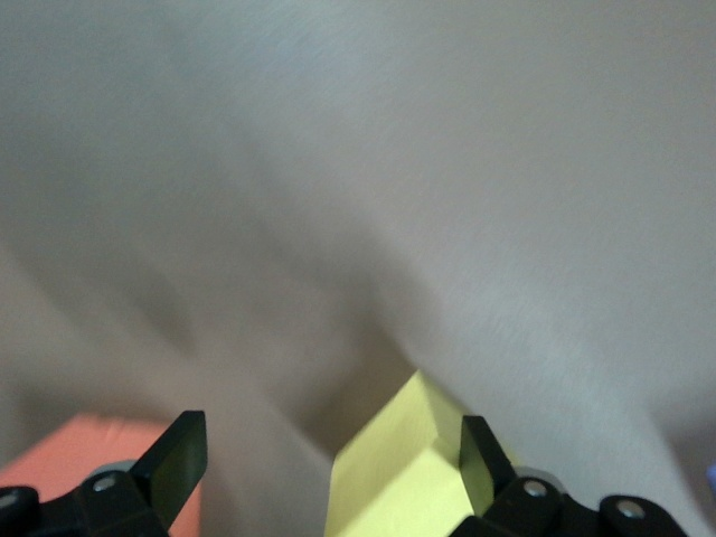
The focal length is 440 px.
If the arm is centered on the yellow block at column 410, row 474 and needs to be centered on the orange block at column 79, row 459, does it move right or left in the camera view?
Left.

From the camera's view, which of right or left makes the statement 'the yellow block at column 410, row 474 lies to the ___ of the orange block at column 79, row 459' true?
Right.

